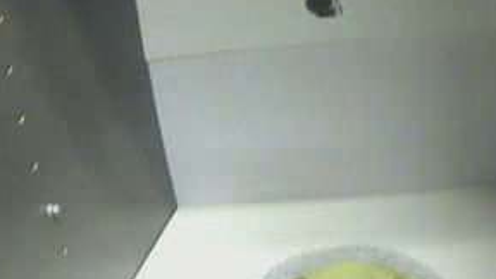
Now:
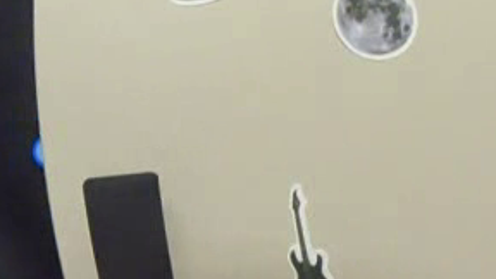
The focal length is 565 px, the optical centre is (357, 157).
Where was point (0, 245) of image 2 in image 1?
out of view
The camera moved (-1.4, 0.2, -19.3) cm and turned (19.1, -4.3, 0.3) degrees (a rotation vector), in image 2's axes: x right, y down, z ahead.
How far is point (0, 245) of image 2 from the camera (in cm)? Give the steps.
Same point in image 1: out of view, so can't triangulate
Depth ≈ 77.9 cm
